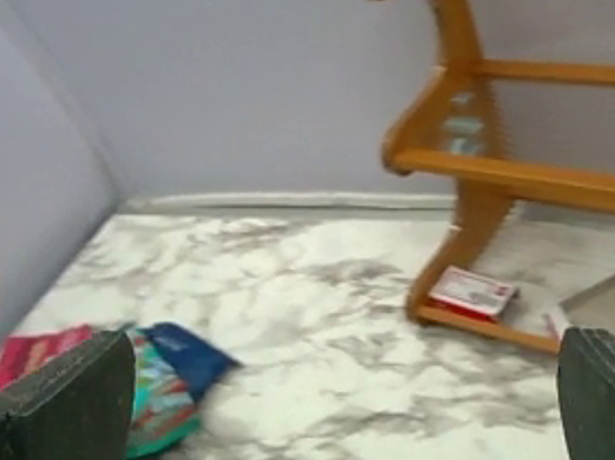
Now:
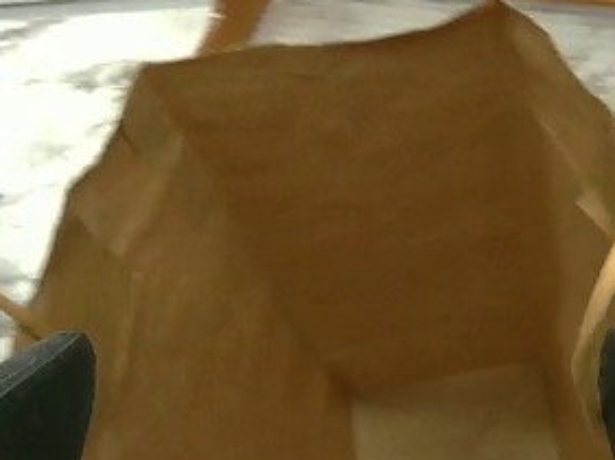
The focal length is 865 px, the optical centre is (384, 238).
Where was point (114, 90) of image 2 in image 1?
[354, 286]
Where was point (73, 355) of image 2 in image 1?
on the gripper
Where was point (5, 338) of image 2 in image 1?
out of view
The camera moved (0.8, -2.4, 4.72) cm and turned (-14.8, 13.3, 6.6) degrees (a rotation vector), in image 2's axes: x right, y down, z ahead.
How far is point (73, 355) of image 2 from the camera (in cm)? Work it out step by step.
Same point in image 1: it moves with the camera, so can't triangulate
Depth ≈ 13.7 cm
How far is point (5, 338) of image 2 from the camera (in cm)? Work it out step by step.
Same point in image 1: out of view, so can't triangulate
Depth ≈ 62.1 cm
